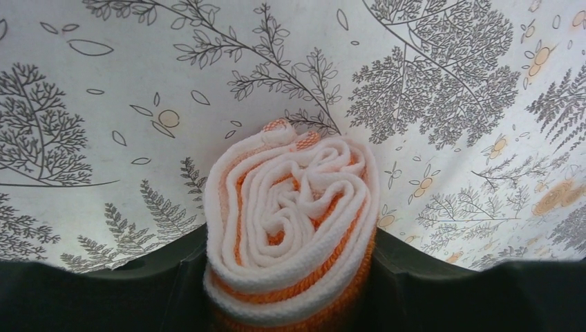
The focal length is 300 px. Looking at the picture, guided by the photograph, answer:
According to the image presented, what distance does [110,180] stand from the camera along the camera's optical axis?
0.117 meters

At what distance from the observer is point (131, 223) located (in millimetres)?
132

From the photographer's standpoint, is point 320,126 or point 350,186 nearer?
point 350,186

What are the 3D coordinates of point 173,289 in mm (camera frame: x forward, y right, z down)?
(64, -26, 26)

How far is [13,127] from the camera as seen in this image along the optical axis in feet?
0.313

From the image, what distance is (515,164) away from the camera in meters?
0.229

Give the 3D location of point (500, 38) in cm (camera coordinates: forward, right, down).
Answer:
(15.0, 10.5, -6.6)

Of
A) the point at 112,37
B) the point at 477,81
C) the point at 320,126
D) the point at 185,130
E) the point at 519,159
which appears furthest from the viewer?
the point at 519,159

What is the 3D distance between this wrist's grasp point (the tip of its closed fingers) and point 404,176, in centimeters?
8.2

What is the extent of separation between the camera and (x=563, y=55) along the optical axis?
0.577 feet

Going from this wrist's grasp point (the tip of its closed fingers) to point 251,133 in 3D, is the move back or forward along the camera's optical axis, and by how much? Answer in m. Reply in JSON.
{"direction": "back", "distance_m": 0.021}

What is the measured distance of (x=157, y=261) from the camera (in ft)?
0.252

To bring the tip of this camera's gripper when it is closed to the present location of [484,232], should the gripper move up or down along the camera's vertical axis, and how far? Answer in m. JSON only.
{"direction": "down", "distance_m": 0.041}

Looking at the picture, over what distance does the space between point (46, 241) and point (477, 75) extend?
220 millimetres

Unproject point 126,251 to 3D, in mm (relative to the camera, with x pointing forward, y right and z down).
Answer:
(139, -79, 39)

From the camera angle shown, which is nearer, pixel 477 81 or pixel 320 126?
pixel 320 126

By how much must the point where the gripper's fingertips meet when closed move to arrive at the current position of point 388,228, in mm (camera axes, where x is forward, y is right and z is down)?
(64, 70, 23)

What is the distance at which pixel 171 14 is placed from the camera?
0.094m

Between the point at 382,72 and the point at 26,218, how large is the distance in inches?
6.24

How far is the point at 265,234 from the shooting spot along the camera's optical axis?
0.095 metres

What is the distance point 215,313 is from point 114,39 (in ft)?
0.294

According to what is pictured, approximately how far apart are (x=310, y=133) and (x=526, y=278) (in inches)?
4.01

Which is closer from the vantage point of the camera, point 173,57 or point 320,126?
point 173,57

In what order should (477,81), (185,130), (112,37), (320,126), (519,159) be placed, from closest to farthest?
(112,37), (185,130), (320,126), (477,81), (519,159)

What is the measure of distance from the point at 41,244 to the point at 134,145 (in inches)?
2.36

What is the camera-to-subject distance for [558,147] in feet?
0.786

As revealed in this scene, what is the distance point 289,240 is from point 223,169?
0.040 meters
